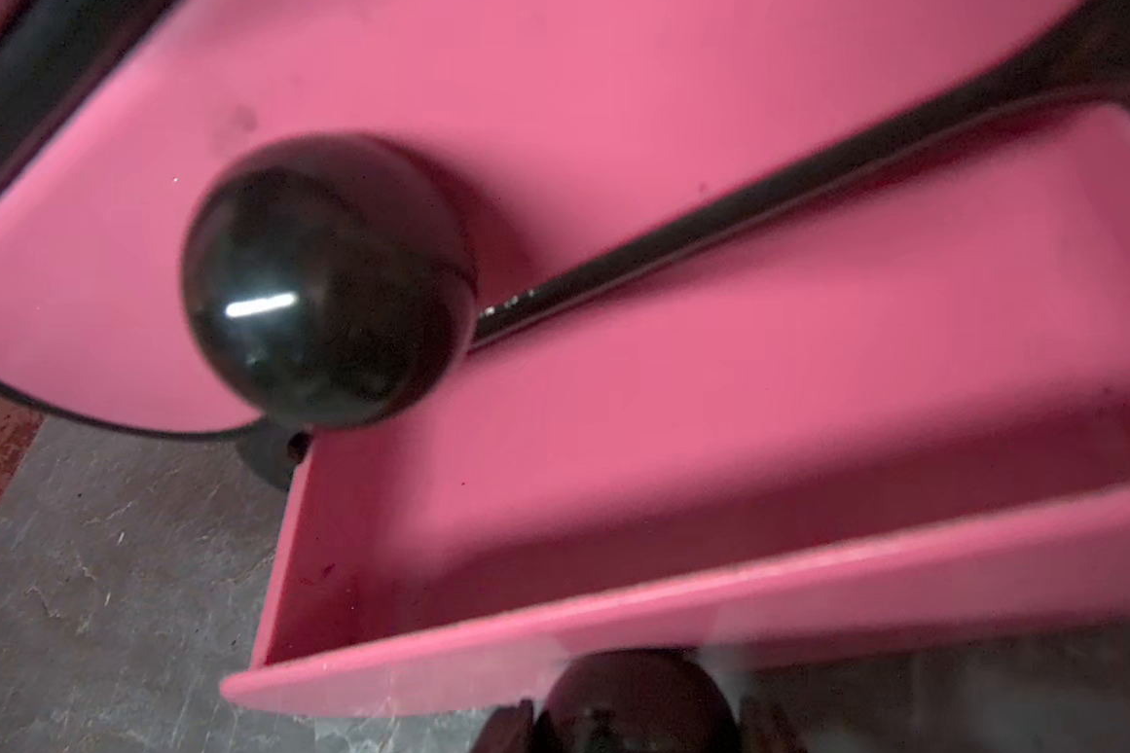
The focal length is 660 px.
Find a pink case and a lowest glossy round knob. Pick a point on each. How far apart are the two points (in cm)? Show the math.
Pink case: pixel (994, 401), depth ≈ 10.8 cm
Lowest glossy round knob: pixel (325, 271), depth ≈ 6.5 cm
Gap across the image ≈ 9.1 cm
Depth gap = 10.8 - 6.5 = 4.3 cm
Total distance = √(gap across the image² + depth gap²) = √(9.1² + 4.3²) = 10.1 cm
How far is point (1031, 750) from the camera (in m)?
0.097
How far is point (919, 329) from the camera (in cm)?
11.5
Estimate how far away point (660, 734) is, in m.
0.085
